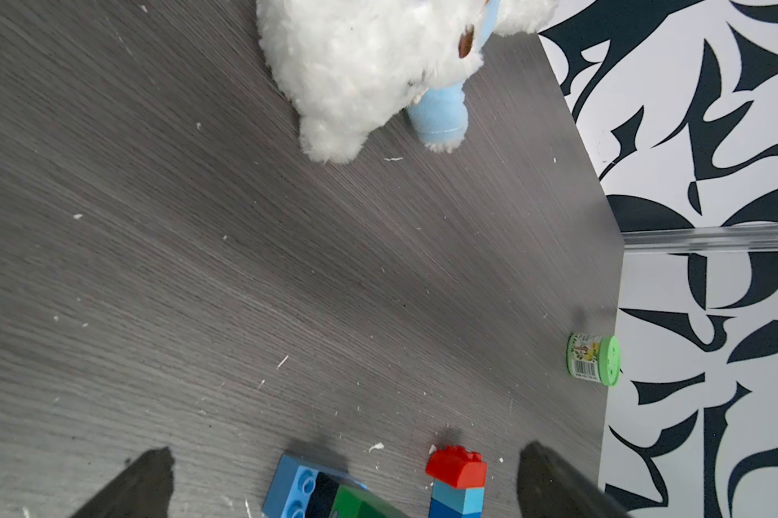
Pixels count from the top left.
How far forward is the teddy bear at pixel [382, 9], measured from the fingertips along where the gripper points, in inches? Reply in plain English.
Moving straight along its axis, the tool tip reaches the level of the teddy bear at pixel [382, 9] after 5.5 inches.
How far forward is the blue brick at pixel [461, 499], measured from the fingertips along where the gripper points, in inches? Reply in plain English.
Moving straight along its axis, the tool tip reaches the level of the blue brick at pixel [461, 499] after 5.3 inches.
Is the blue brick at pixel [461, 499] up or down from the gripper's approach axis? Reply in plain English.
In gripper coordinates, pointing straight at the blue brick at pixel [461, 499] requires the gripper to move down.
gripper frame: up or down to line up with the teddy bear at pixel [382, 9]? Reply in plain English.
To aim directly at the teddy bear at pixel [382, 9], the end effector must shift, in its own frame, up.
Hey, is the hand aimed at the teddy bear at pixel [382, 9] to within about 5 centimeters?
no
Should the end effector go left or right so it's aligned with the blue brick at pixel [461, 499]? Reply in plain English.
Measured against the claw, the blue brick at pixel [461, 499] lies right.
